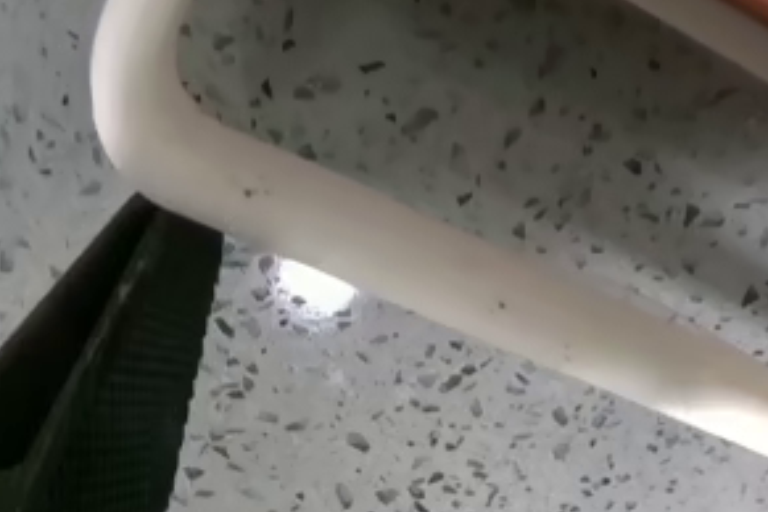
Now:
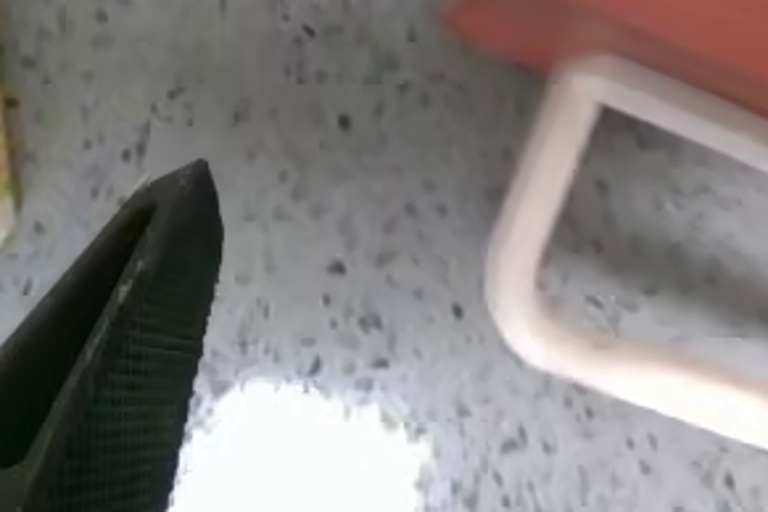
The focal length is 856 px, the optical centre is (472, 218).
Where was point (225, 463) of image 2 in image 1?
out of view
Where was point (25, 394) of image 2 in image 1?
on the gripper
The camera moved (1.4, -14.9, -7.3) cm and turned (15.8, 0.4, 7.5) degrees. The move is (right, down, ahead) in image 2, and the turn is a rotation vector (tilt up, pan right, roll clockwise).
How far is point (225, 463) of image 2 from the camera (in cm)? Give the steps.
Same point in image 1: out of view, so can't triangulate
Depth by eye ≈ 18.7 cm
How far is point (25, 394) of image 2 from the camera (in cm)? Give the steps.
Same point in image 1: it moves with the camera, so can't triangulate
Depth by eye ≈ 8.1 cm
